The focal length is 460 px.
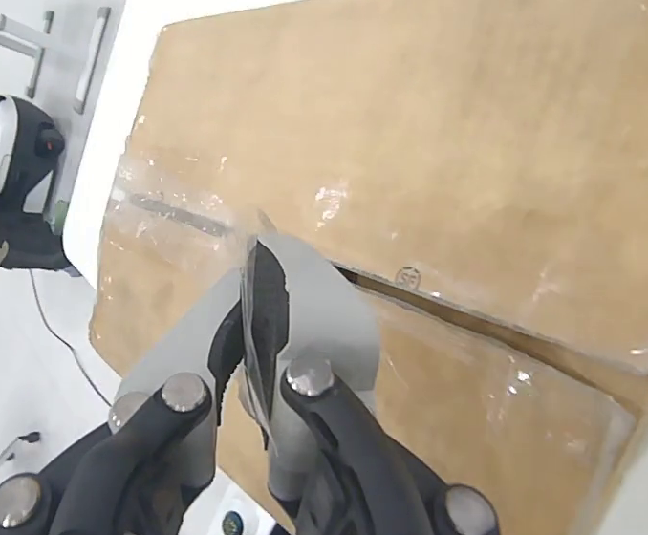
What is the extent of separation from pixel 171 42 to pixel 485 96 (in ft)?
0.699

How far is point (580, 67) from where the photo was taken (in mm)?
152

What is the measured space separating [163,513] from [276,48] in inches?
8.56

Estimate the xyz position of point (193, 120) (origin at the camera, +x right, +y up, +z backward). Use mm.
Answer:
(-78, 86, -262)

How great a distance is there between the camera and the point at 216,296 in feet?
0.367

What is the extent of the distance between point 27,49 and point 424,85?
2.843m

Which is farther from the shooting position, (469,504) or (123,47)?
(123,47)

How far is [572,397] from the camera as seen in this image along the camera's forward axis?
141 mm

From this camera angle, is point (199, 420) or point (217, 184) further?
point (217, 184)

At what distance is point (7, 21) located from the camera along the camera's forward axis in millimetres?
1616

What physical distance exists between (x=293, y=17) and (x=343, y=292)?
17.8 cm

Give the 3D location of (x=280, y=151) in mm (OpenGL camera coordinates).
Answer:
(-23, 55, -221)

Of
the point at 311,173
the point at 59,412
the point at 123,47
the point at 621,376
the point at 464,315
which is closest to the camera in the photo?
the point at 621,376

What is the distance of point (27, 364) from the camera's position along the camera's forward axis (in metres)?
2.032

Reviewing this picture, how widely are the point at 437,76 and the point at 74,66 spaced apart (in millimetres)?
2424

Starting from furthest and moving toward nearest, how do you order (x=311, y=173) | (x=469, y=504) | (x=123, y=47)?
(x=123, y=47)
(x=311, y=173)
(x=469, y=504)

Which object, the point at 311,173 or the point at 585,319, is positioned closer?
the point at 585,319

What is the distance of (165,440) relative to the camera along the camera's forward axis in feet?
0.245

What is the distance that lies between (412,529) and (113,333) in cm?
28.1

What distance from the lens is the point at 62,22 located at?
2156 mm

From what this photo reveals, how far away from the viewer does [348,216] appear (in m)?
0.195

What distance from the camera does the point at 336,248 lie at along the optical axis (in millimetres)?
197

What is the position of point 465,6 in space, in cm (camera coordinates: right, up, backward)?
(5.2, 9.6, -17.6)
